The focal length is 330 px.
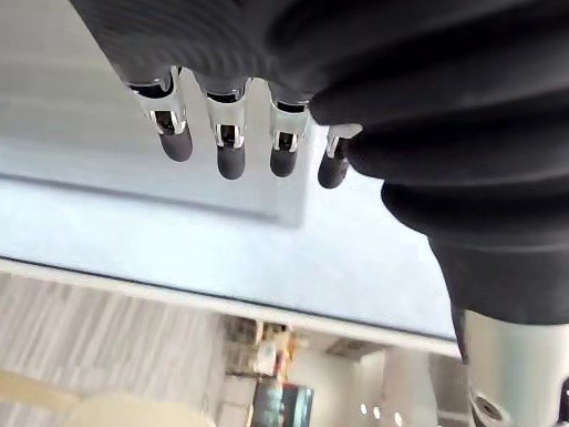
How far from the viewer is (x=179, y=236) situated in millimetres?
465

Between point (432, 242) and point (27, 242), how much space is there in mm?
542

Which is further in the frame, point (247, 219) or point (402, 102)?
point (247, 219)

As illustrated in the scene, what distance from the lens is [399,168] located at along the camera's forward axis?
6.8 centimetres

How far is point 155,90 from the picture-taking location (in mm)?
123

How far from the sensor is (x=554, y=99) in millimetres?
49

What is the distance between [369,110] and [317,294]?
1.284ft

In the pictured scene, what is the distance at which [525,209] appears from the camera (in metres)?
0.062

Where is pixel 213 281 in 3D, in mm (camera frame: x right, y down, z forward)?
(-94, 90, 448)

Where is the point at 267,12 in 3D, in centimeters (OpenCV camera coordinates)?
(-0.3, -3.8, 6.5)

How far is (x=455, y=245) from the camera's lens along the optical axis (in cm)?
7.8

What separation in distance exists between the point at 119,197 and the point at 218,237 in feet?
0.506

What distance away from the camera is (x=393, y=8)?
5.2 cm

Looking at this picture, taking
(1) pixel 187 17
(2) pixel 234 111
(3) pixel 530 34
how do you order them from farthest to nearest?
(2) pixel 234 111 → (1) pixel 187 17 → (3) pixel 530 34

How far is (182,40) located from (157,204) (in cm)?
42.6

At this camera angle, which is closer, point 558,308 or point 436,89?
point 436,89

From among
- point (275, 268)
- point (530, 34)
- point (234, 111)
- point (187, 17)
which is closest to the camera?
point (530, 34)

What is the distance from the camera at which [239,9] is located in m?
0.066

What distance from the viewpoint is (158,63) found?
96 mm

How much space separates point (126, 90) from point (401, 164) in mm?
260

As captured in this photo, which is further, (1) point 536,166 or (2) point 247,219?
(2) point 247,219

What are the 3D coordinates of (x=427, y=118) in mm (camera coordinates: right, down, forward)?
(27, -18, 61)

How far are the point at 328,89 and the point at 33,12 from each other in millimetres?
225
